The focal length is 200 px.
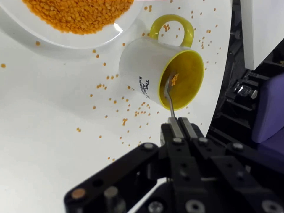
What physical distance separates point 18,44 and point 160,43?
0.561 ft

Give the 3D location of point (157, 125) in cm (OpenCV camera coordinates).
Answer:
(3.3, 4.1, 42.2)

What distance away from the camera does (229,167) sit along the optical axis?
96 millimetres

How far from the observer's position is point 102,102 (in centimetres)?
31.4

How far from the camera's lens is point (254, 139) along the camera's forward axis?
1.326 meters

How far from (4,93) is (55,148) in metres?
0.106

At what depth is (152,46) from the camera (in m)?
0.271

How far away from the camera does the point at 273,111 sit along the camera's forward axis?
1.249m

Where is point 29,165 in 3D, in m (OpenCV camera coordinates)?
(-0.157, 0.082, 0.281)

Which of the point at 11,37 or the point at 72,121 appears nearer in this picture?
the point at 11,37

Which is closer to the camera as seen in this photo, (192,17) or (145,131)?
(192,17)

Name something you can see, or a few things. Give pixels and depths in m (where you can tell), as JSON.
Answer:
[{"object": "metal spoon", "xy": [170, 99]}, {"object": "white mug", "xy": [144, 65], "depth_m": 0.260}, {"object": "white plate", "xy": [70, 44], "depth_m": 0.234}]

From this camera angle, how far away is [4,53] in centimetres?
21.3

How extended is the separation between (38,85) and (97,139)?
13.2 centimetres

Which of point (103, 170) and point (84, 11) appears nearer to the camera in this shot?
point (103, 170)

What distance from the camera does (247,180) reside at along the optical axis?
8.6 centimetres

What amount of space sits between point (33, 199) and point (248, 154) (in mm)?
318

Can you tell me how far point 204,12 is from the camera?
371 mm
